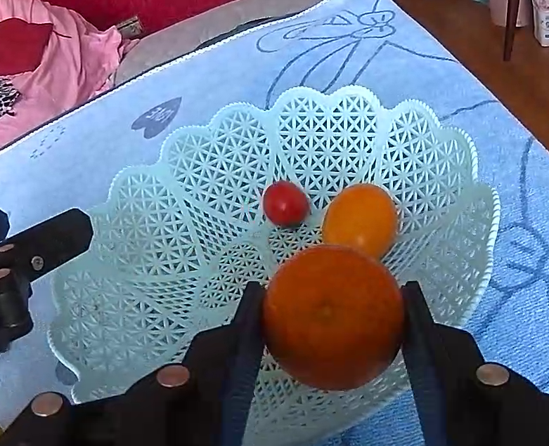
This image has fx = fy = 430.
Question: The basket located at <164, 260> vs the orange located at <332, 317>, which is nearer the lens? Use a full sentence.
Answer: Comparing how far the basket located at <164, 260> and the orange located at <332, 317> are from the camera, the nearer is the orange.

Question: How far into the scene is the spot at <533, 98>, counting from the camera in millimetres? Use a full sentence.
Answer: Relative to the camera, the spot at <533, 98> sits at a depth of 1332 mm.

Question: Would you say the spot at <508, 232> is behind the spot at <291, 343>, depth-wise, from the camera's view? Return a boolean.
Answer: True

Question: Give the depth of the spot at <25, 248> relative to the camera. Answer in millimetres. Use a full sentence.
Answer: The spot at <25, 248> lies at roughly 143 mm from the camera.

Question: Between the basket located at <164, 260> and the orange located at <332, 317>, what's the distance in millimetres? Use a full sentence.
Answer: Measured point to point, the basket located at <164, 260> and the orange located at <332, 317> are 177 mm apart.

